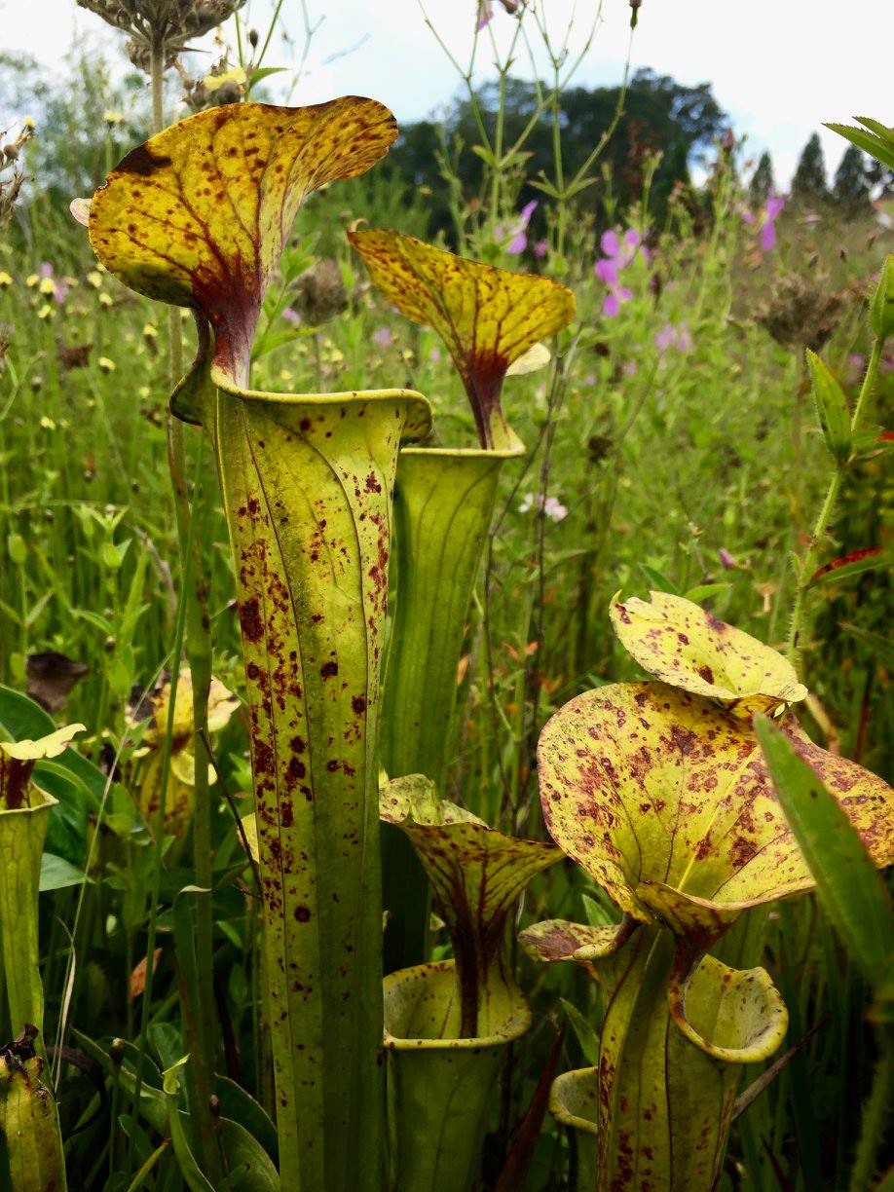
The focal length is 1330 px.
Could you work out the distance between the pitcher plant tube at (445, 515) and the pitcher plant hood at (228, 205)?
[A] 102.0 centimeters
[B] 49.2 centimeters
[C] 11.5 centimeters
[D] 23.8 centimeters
D
